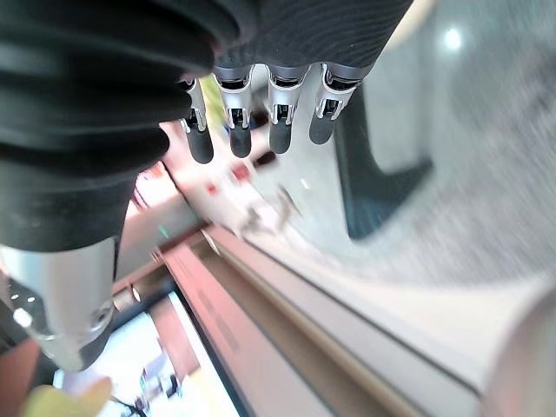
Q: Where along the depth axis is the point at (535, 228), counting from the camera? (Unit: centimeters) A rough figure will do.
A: Approx. 22 centimetres
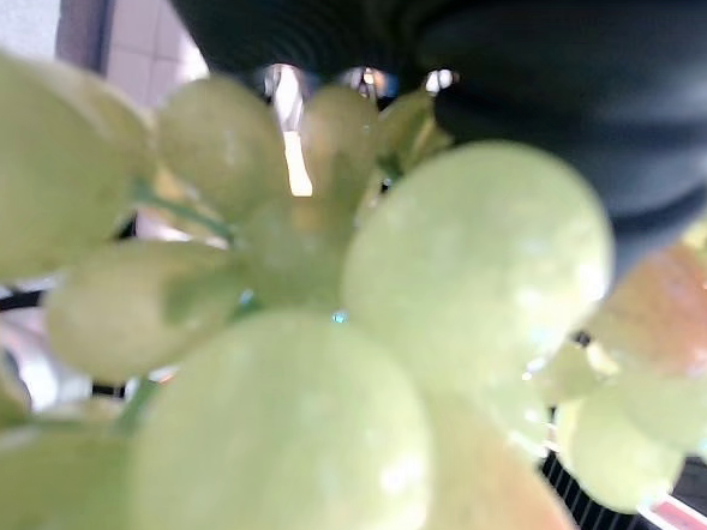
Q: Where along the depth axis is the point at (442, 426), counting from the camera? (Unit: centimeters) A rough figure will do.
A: Approx. 5 centimetres
